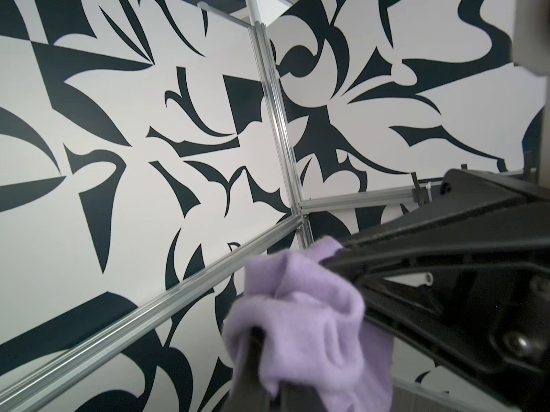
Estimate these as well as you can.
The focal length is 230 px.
- Which is nearer in depth, the spot at column 241, row 136 or the spot at column 514, row 198?
- The nearer one is the spot at column 514, row 198.
- What's the distance to the spot at column 184, row 193 from the camera position?
- The camera is 438 mm from the spot at column 184, row 193.
- From this vantage point, how far off is the spot at column 350, row 40?
- About 509 mm from the camera.
- Depth reading at the spot at column 103, row 347?
- About 319 mm from the camera.
- Can you measure the spot at column 103, row 347 to the spot at column 107, row 82?
- 367 mm or so.
- I wonder if the spot at column 107, row 82 is further away from the camera than the spot at column 41, row 262. (yes/no)
- yes
- What's the as-the-crow-flies distance from the spot at column 41, row 262 to the spot at column 350, row 40?
- Just about 664 mm.
